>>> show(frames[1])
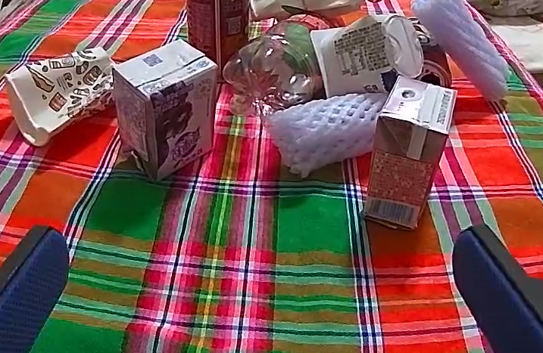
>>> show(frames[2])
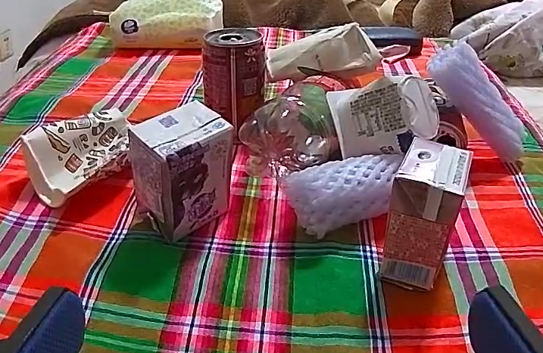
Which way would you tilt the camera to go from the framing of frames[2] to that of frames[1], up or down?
Down.
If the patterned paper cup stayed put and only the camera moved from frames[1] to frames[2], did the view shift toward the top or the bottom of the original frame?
The top.
